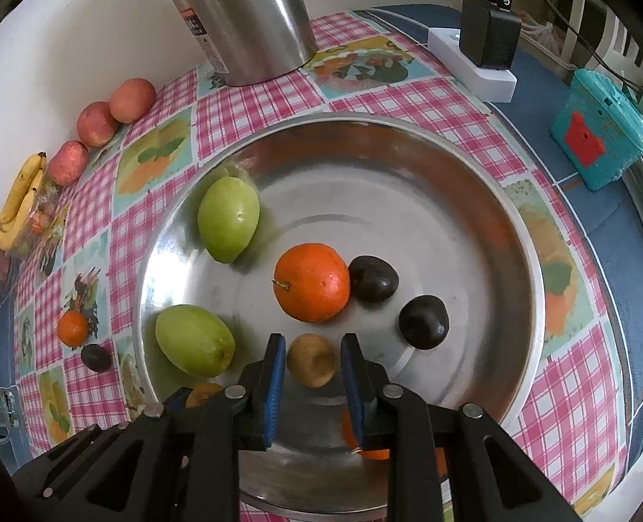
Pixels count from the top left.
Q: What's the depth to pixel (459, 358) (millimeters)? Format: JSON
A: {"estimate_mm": 124}
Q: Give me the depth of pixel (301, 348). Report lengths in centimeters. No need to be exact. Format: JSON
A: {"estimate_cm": 11}
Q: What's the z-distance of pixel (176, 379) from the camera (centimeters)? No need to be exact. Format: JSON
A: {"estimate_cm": 13}
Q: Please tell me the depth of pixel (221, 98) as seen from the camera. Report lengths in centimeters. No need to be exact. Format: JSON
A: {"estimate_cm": 24}
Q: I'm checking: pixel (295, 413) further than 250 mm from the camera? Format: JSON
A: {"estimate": false}
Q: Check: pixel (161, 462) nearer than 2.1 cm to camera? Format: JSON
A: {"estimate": false}
